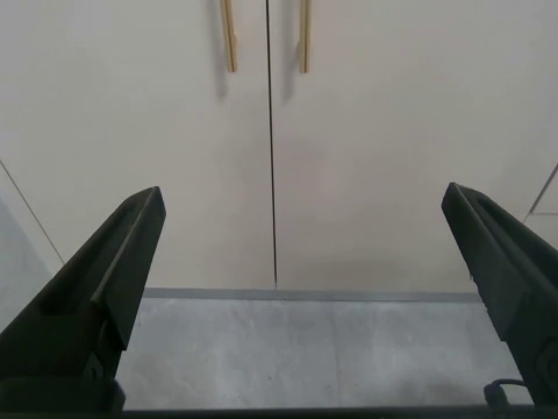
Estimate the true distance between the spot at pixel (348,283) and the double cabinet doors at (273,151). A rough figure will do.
13 inches

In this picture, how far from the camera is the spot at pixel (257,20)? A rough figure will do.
16 inches

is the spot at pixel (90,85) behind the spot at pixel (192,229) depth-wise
No

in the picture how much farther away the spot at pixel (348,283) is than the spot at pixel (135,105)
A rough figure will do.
9 inches

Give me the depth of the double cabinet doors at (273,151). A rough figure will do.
20 inches

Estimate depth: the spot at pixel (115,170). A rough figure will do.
22 inches

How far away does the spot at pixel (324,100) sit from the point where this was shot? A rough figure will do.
18 inches

